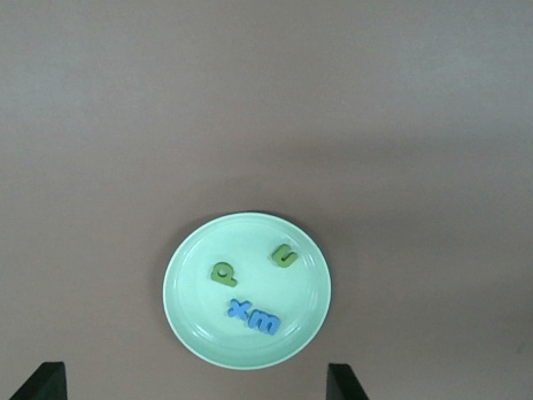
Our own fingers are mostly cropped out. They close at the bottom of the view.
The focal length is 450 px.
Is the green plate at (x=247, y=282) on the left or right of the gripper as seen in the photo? I'm going with right.
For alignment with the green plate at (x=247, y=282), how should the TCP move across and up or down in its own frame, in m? The gripper should go 0.038 m right and 0.047 m down.
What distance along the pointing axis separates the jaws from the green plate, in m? 0.383 m along the approach axis.
